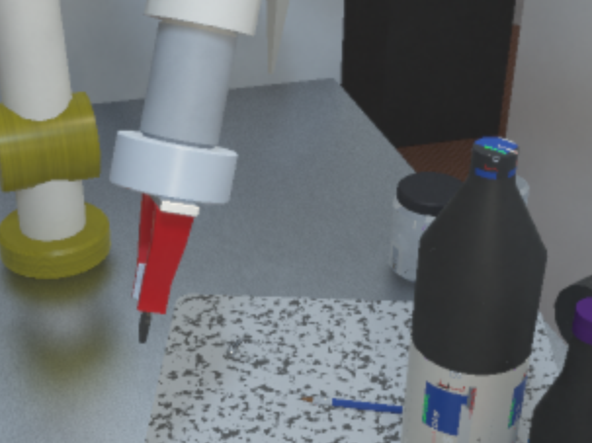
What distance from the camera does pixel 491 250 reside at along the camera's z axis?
70.1 cm

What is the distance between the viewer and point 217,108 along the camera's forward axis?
668 millimetres

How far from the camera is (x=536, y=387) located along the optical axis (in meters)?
0.975

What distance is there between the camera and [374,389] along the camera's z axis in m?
0.967

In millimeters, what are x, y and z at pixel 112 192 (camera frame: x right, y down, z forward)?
(-225, -36, 1280)

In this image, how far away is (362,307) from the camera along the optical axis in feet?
3.541

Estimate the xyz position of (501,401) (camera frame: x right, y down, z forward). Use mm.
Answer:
(146, 128, 758)

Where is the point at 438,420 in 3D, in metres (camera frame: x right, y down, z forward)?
(0.104, 0.145, 0.771)

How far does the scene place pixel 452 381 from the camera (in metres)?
0.749

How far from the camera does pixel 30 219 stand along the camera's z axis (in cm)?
110.3

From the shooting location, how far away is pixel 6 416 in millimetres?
922

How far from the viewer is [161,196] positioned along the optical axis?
0.648 metres
